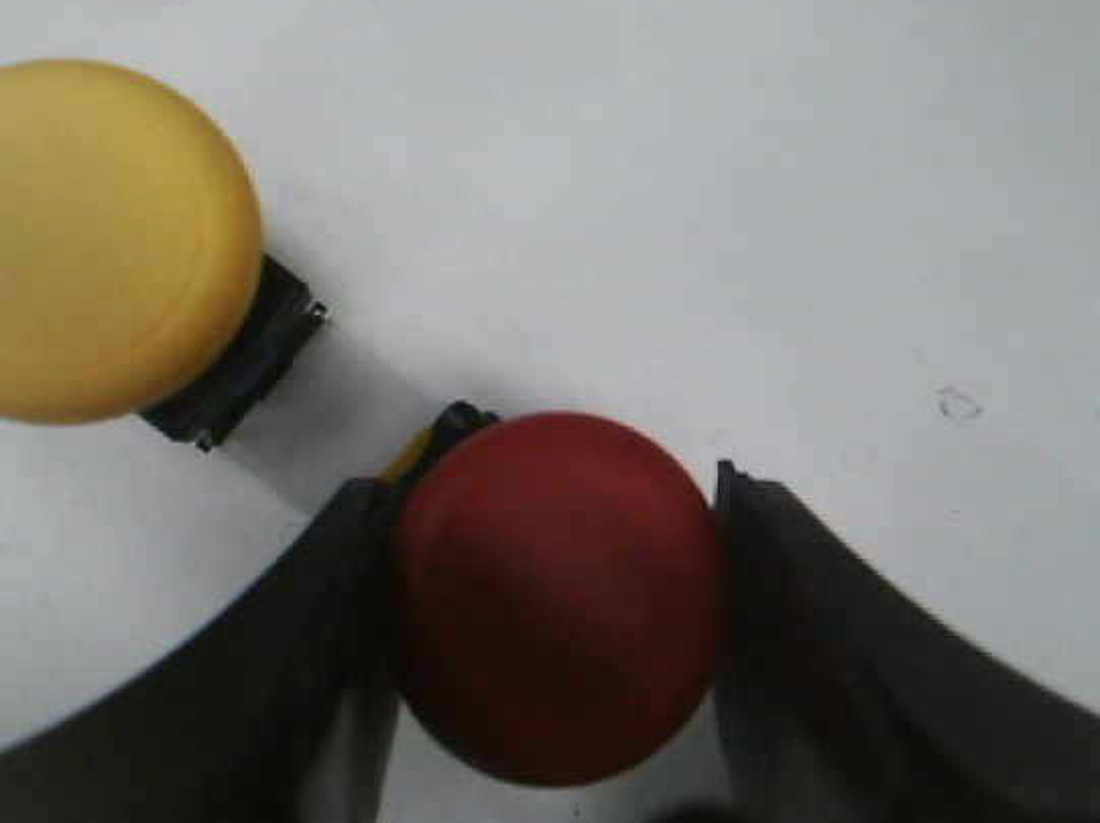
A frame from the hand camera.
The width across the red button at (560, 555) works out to 3.5 centimetres.
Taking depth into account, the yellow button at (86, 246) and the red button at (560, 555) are 5.8 centimetres apart.
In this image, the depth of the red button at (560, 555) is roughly 10.5 centimetres.
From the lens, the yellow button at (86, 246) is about 10.3 centimetres away.
